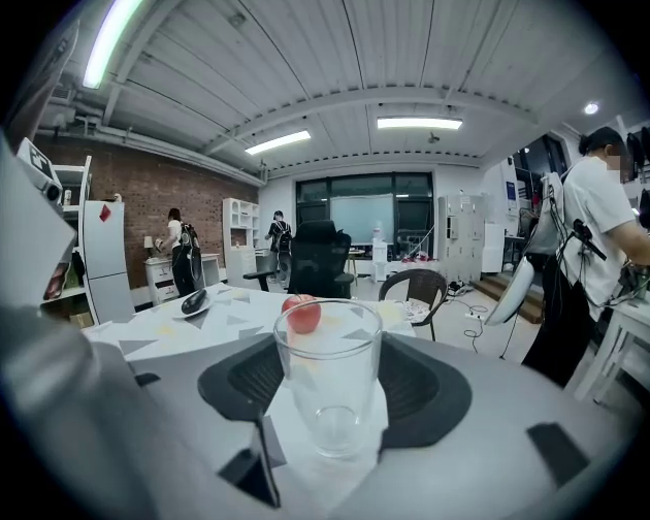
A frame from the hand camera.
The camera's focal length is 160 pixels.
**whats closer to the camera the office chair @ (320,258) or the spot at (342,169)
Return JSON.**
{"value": "office chair @ (320,258)"}

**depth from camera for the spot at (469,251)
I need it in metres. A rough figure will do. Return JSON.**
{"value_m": 2.4}

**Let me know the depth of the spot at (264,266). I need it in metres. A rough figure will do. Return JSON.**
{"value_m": 3.7}

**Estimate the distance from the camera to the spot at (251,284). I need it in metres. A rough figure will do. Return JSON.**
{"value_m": 3.1}

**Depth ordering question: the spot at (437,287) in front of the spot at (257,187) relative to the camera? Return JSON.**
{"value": true}

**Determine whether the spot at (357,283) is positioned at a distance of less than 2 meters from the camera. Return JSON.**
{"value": false}

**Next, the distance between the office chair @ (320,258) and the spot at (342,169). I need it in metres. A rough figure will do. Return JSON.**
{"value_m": 3.2}

